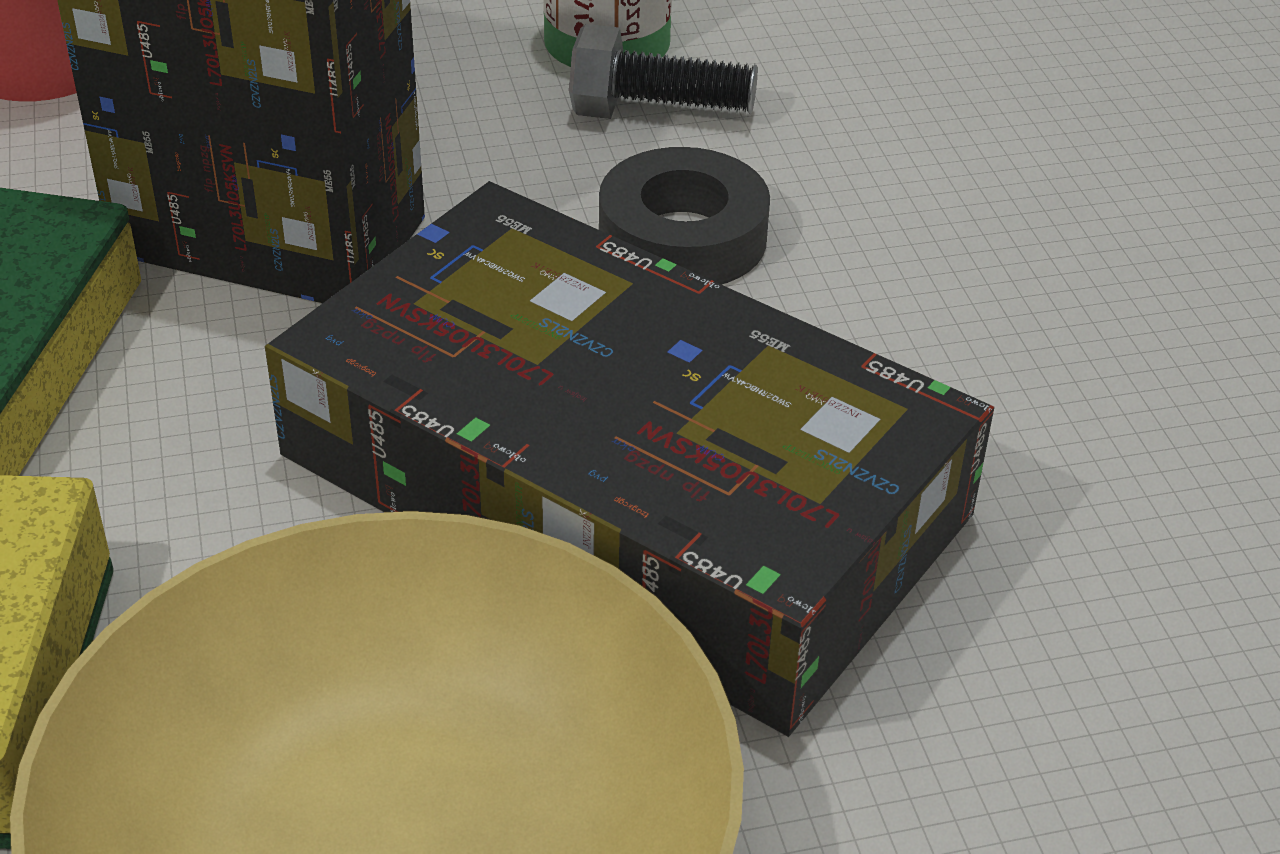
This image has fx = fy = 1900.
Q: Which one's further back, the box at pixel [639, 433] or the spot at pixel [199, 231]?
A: the spot at pixel [199, 231]
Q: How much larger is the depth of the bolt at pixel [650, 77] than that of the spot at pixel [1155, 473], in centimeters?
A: 13.4 centimetres
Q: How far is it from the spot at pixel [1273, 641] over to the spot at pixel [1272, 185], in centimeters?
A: 24.1 centimetres
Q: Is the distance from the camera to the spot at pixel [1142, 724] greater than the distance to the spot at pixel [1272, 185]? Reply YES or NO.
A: NO
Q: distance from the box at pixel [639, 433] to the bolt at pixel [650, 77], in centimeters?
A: 24.0 centimetres
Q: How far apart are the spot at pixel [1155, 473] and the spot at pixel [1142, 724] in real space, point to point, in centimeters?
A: 10.6 centimetres
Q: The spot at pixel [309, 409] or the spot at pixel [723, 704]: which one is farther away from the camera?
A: the spot at pixel [309, 409]
